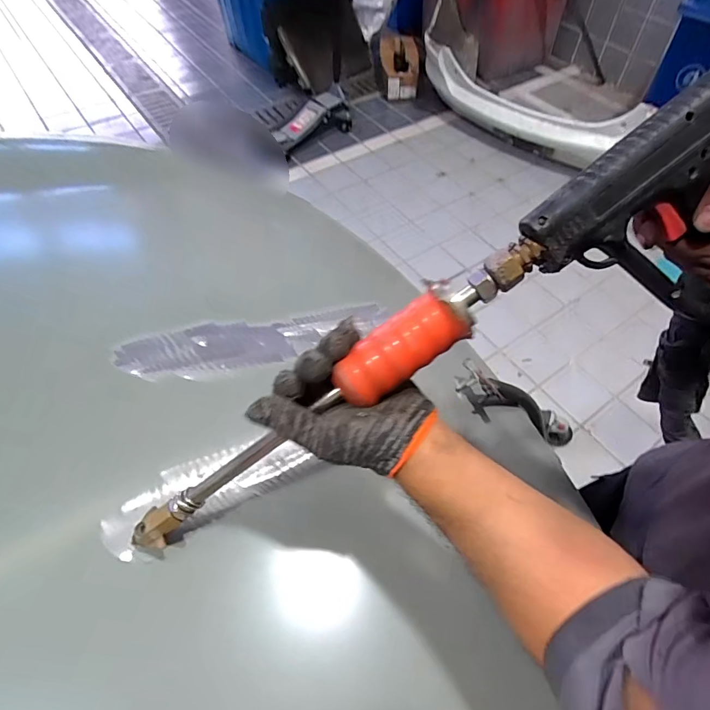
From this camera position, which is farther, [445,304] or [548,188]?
[548,188]

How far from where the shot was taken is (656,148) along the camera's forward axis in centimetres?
28.4

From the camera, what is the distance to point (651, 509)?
458 mm

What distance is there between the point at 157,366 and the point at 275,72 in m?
2.494

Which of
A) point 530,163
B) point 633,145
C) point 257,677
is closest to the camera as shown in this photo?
point 633,145

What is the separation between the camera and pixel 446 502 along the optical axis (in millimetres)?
326

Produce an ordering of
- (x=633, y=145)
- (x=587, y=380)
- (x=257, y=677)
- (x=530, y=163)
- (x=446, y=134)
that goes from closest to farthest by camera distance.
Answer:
(x=633, y=145) < (x=257, y=677) < (x=587, y=380) < (x=530, y=163) < (x=446, y=134)

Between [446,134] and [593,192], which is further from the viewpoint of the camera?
[446,134]

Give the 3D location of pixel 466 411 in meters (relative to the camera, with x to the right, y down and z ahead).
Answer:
(0.154, 0.078, 0.589)

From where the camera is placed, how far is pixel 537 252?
310 millimetres

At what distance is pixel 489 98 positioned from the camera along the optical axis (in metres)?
2.389

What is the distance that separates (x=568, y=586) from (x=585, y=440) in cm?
140.6

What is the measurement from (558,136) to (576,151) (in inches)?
5.03

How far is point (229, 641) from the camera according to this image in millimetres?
1576

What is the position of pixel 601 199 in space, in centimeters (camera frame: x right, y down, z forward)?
(17.1, -10.7, 29.4)

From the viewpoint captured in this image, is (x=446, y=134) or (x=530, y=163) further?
(x=446, y=134)

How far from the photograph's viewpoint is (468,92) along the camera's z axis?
7.891ft

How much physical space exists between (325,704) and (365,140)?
260.9 cm

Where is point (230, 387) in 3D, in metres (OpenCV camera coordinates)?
(-0.149, 0.040, 0.542)

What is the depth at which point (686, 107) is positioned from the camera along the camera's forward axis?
0.280 metres

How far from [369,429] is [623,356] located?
1.669m

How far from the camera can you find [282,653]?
147.6cm

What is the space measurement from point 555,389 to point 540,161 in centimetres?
141.6
